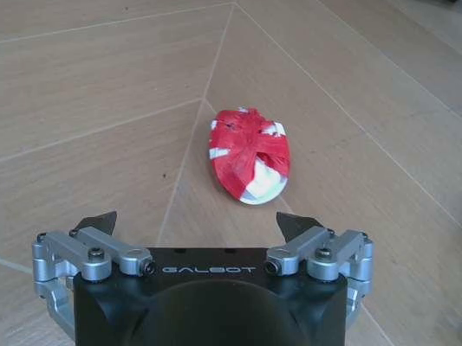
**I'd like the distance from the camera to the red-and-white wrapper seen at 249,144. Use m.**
The camera sees the red-and-white wrapper seen at 249,144 at a depth of 0.272 metres.

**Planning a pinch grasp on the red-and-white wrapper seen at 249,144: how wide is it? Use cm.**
The breadth of the red-and-white wrapper seen at 249,144 is about 6.2 centimetres.

